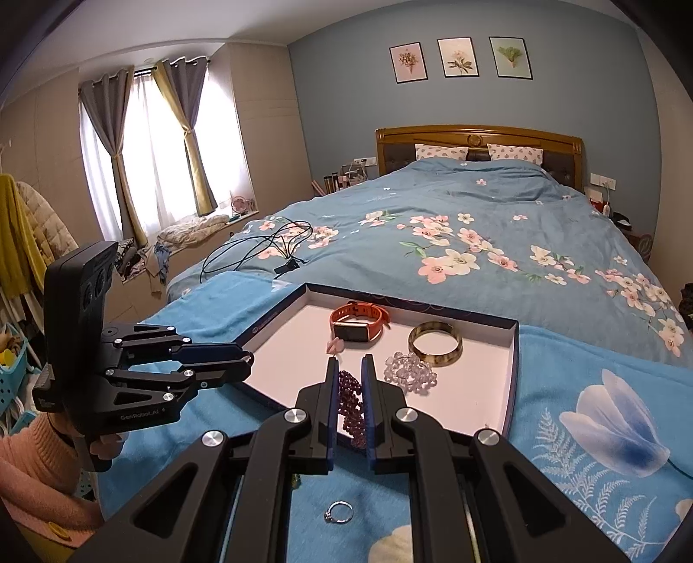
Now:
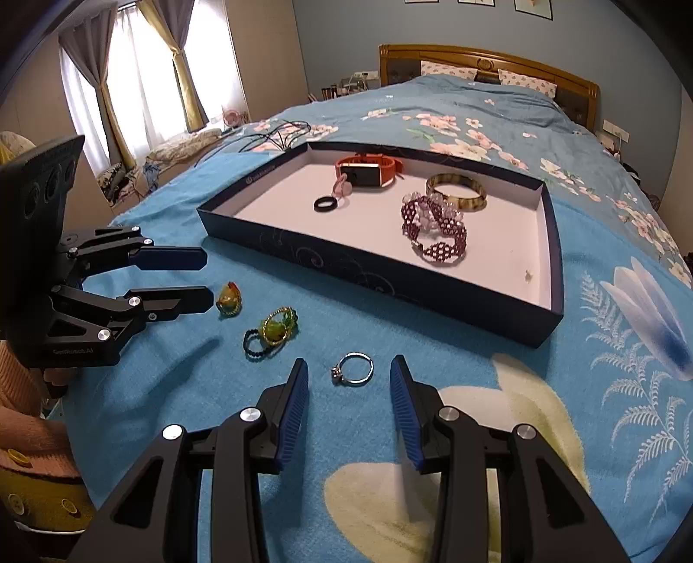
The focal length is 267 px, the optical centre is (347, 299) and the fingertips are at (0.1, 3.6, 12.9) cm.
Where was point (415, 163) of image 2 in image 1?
[401, 311]
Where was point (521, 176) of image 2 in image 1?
[496, 319]
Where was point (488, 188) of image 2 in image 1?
[465, 332]
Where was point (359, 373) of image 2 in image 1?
[343, 515]
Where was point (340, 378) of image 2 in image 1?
[329, 519]
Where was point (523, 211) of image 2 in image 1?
[496, 351]
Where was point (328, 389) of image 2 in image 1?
[322, 525]
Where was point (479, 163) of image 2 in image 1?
[457, 309]
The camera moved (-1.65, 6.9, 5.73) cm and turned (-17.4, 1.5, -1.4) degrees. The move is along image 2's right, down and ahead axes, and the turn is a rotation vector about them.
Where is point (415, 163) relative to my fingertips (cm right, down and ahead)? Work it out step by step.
Match in image 1: (401, 311)
Lens distortion: too large to triangulate
Depth: about 26.1 cm
Right of the camera: about 7.5 cm
Down from the camera: about -15.2 cm
Offset = (right, down, depth) - fingertips = (7.5, -15.2, 26.1) - (0.1, 3.6, 12.9) = (7.4, -18.8, 13.2) cm
If I closed now, would that point be between the fingertips? no
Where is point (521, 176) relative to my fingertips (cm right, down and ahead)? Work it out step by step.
Match in image 1: (496, 319)
Lens distortion: too large to triangulate
Depth: about 20.8 cm
Right of the camera: about 17.8 cm
Down from the camera: about -12.6 cm
Offset = (right, down, depth) - fingertips = (17.8, -12.6, 20.8) - (0.1, 3.6, 12.9) = (17.7, -16.2, 7.9) cm
If I closed now, would that point be between the fingertips? no
